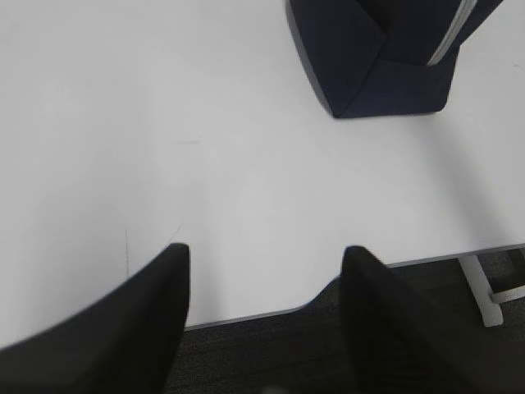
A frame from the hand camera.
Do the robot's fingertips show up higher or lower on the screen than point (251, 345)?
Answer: higher
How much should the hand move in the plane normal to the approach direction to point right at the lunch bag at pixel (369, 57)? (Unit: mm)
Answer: 97 millimetres right and 46 millimetres up
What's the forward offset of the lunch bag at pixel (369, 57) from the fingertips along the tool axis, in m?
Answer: 0.301 metres
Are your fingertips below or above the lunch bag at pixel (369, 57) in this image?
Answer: below
